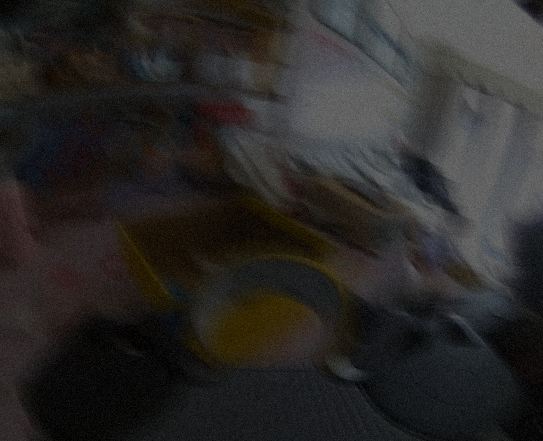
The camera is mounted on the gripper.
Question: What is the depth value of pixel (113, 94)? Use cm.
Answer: 59.7

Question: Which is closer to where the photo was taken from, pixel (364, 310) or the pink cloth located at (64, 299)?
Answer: pixel (364, 310)

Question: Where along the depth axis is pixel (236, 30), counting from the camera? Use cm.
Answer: 64.9

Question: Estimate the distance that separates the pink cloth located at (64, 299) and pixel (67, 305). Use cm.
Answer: 1.7

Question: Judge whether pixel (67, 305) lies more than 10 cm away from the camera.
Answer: Yes

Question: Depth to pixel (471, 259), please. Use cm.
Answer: 192.6

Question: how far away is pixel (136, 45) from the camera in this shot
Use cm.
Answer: 47.2

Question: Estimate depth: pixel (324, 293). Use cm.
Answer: 13.3

